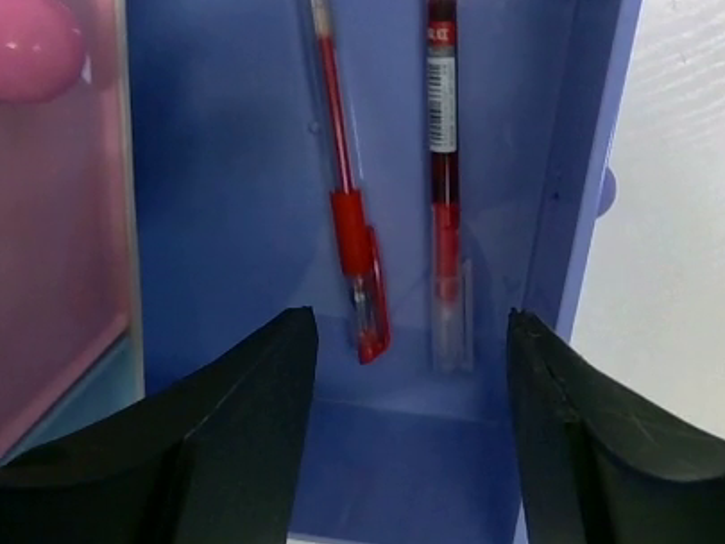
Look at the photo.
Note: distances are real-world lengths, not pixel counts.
[INFO] est. distance point column 405, row 337 to point column 360, row 501: 0.062 m
[INFO] point column 238, row 237/point column 281, row 355 farther from lens: point column 238, row 237
[INFO] point column 183, row 199 depth estimate: 0.256 m
[INFO] point column 22, row 178 distance to camera: 0.137 m
[INFO] point column 405, row 337 depth: 0.264 m
[INFO] point column 360, row 501 camera distance: 0.232 m
